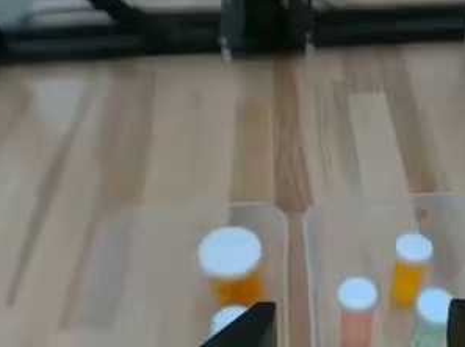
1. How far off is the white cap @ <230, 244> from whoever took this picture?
36.0 cm
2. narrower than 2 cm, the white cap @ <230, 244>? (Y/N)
N
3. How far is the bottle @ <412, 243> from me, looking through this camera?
36.4 cm
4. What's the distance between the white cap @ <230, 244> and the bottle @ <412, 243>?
13.0 cm
